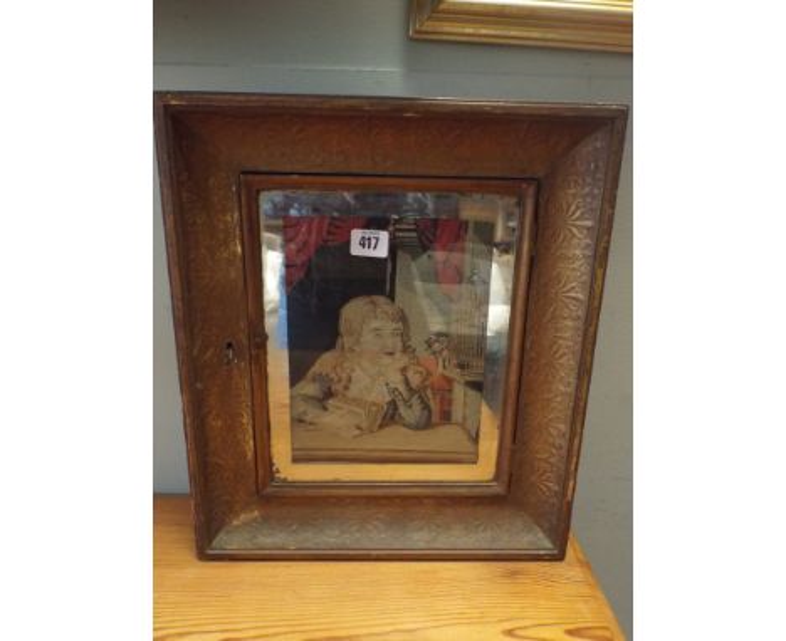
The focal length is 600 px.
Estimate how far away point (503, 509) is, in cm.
59.0
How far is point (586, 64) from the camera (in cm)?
60.0
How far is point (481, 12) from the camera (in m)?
0.556
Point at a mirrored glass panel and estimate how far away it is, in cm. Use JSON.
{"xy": [387, 328], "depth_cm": 57.3}
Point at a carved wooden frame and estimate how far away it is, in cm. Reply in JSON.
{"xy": [390, 153], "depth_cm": 51.3}
